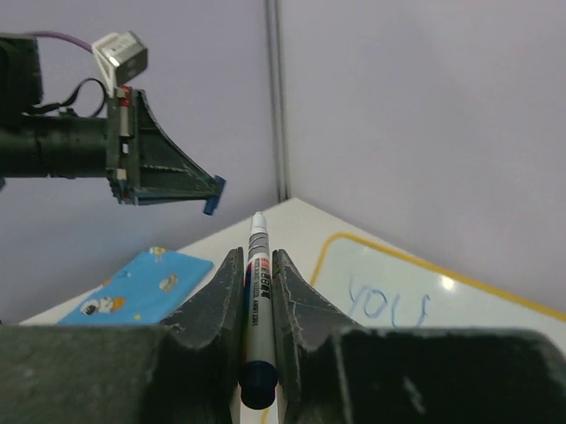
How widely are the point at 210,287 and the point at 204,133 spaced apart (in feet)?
2.653

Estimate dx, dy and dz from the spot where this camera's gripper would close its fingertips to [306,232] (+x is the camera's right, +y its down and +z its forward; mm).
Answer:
(63, 32, 760)

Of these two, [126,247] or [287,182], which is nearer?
[126,247]

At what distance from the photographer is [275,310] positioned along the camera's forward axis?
0.115 m

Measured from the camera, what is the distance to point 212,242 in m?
0.895

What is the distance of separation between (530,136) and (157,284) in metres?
0.692

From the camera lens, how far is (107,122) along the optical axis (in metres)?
0.326

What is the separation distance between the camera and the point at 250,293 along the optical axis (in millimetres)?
126

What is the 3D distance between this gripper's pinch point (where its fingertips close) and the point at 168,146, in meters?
0.248

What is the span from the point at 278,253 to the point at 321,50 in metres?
0.769

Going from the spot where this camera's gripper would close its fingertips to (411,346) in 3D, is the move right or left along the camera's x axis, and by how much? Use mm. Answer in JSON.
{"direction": "right", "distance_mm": 21}

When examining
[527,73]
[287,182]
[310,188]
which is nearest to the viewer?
[527,73]

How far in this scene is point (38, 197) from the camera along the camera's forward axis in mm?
680

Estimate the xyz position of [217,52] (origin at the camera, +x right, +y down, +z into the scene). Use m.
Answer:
(-0.142, -0.346, 0.820)

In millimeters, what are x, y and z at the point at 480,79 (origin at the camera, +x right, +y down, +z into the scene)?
(306, -207, 607)

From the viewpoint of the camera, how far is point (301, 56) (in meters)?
0.868

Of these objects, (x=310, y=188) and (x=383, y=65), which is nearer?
(x=383, y=65)

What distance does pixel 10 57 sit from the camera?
0.908ft

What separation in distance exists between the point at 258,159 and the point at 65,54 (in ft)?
1.649

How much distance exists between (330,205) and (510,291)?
1.415 feet

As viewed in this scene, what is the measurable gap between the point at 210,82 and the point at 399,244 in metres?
0.547

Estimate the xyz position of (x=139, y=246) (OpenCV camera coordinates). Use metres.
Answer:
(-0.330, 0.078, 0.858)

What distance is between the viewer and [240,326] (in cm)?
10.5

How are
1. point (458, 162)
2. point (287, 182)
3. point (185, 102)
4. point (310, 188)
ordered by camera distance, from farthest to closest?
point (287, 182), point (310, 188), point (185, 102), point (458, 162)

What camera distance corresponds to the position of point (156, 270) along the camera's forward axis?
79.3 centimetres

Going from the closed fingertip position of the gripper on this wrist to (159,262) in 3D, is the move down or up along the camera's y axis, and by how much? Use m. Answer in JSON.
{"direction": "down", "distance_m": 0.093}

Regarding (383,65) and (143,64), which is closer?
(143,64)
